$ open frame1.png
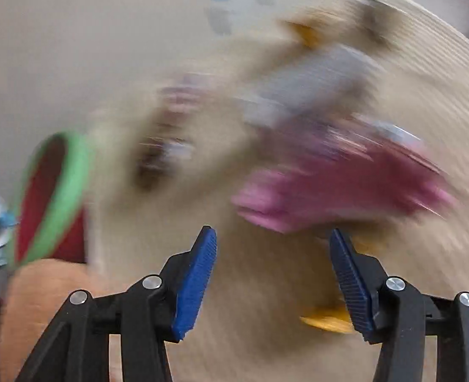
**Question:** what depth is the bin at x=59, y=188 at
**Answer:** Approximately 0.263 meters

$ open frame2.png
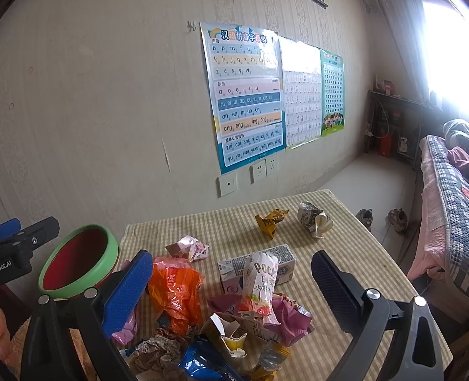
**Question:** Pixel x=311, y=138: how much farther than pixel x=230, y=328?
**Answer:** Approximately 0.905 meters

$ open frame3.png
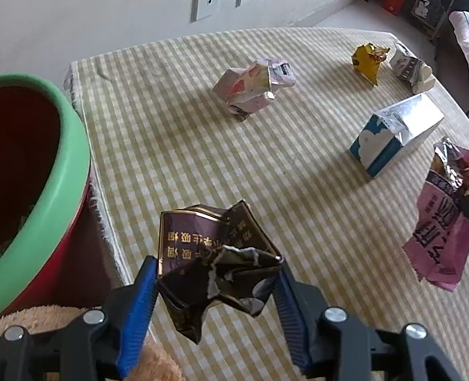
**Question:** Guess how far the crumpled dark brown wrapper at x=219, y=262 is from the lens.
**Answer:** Approximately 0.103 meters

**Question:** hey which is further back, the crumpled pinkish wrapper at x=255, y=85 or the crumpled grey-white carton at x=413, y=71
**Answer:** The crumpled grey-white carton

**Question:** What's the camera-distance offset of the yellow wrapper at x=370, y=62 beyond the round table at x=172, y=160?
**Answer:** Approximately 0.072 meters

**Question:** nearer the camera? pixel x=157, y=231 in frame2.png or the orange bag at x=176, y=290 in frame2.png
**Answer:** The orange bag at x=176, y=290 in frame2.png

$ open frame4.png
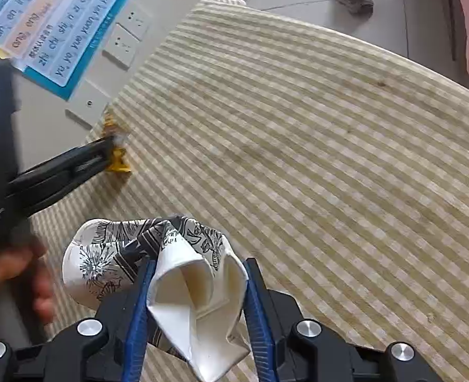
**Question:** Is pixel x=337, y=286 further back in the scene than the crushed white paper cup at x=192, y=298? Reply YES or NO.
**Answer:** YES

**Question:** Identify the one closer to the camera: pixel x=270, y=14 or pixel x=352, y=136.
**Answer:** Pixel x=352, y=136

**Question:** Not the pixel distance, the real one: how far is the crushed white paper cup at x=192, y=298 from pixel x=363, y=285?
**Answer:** Approximately 0.085 meters

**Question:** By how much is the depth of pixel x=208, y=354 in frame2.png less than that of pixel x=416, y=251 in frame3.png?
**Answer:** 0.030 meters

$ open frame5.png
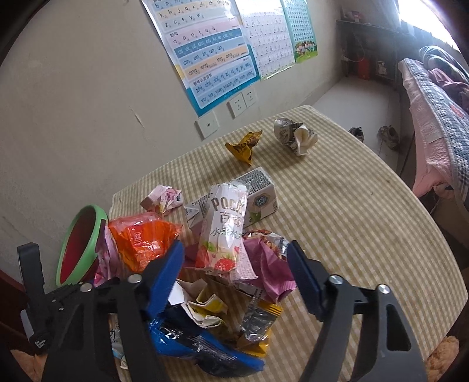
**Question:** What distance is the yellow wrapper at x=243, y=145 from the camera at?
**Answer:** Approximately 0.283 meters

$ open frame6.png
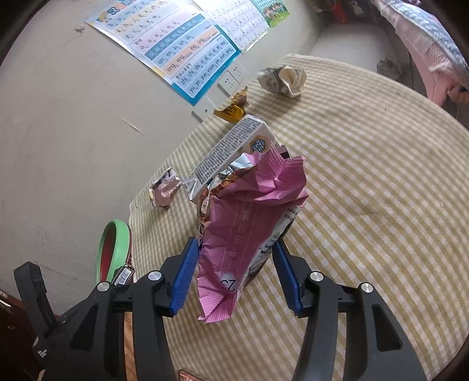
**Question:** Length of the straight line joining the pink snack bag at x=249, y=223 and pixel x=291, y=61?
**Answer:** Approximately 0.360 meters

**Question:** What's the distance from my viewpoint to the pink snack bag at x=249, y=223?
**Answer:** Approximately 0.106 meters

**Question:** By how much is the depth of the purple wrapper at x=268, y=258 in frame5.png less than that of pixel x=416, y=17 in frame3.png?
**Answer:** 1.475 meters

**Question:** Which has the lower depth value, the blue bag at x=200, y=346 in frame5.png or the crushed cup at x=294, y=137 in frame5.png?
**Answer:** The blue bag

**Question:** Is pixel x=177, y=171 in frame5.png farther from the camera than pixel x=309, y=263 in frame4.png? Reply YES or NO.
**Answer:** YES

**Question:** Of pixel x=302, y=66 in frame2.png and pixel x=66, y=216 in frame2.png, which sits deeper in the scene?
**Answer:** Pixel x=302, y=66 in frame2.png

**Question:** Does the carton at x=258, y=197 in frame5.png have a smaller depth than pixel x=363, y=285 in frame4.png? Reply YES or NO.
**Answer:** NO

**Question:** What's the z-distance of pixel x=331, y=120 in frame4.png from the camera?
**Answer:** Approximately 0.187 meters

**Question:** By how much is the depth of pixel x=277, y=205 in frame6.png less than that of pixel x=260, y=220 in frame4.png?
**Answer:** 0.093 meters

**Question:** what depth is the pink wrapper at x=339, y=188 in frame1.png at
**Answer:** Approximately 0.153 meters

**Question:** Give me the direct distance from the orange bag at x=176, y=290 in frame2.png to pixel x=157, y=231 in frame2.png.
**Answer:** Approximately 0.216 meters

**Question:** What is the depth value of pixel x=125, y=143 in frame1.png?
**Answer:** Approximately 0.309 meters

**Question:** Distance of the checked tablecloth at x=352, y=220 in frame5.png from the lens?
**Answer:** Approximately 0.194 meters

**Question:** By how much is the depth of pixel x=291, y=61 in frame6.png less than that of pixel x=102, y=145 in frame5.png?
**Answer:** 0.145 meters

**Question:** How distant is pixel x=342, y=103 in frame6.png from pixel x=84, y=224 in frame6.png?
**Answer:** Approximately 0.714 meters

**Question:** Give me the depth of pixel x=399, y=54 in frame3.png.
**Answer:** Approximately 0.313 meters

